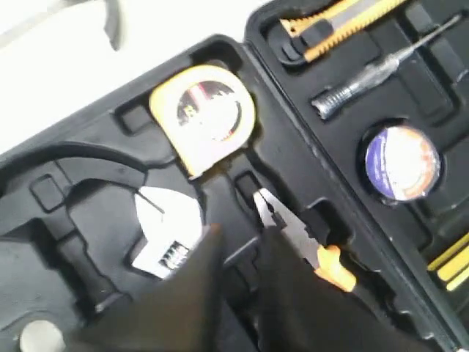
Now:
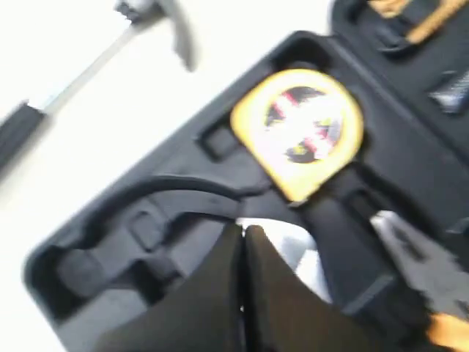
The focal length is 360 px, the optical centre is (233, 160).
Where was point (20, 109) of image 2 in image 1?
out of view
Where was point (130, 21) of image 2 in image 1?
out of view
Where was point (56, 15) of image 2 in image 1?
out of view
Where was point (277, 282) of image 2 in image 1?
on the gripper
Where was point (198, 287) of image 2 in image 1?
on the gripper
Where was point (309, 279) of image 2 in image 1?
[186, 238]
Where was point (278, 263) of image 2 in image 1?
on the gripper
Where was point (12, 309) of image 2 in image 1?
out of view
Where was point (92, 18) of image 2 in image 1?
out of view
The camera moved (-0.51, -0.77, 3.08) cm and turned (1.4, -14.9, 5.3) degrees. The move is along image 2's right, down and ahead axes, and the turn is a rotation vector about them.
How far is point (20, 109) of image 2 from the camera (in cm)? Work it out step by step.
Match in image 1: out of view, so can't triangulate
Depth: about 23.0 cm
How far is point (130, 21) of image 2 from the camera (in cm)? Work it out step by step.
Match in image 1: out of view, so can't triangulate
Depth: about 23.6 cm
